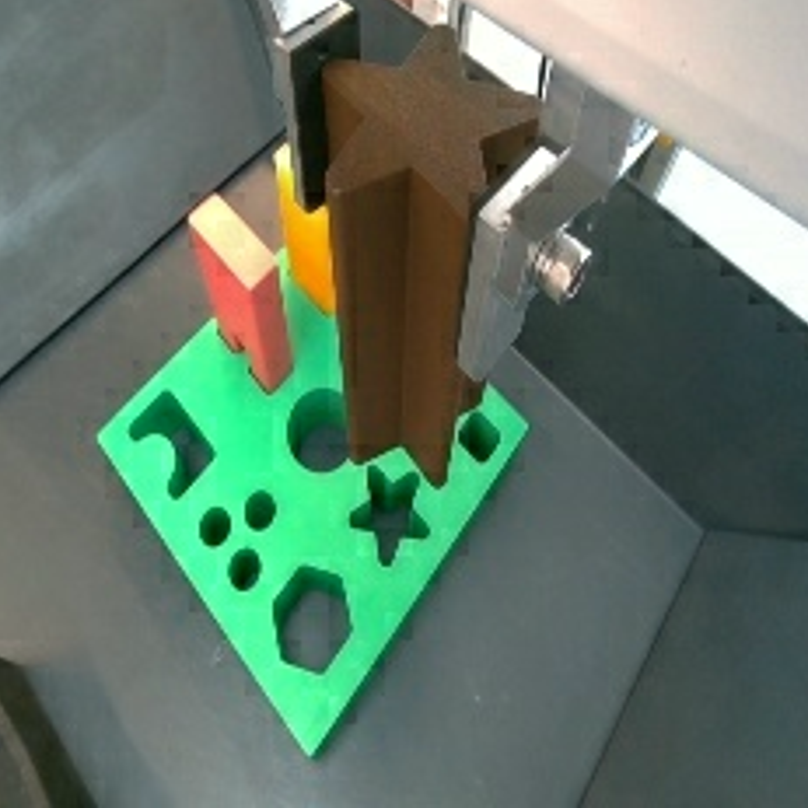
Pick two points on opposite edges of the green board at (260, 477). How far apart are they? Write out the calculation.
Physical size ≈ 23.8 cm
Edges: (138, 396), (426, 588)
Apparent size = √((426 - 138)² + (588 - 396)²) = 346 px
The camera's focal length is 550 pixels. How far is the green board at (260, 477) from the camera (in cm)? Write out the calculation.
Distance from the camera = focal length · physical size / apparent size = 550 · 23.8 / 346 = 37.8 cm
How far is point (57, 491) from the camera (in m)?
0.43
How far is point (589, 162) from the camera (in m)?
0.10
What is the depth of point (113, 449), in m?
0.40
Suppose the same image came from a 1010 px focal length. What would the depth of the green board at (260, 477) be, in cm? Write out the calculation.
Distance from the camera = focal length · physical size / apparent size = 1010 · 23.8 / 346 = 69.5 cm
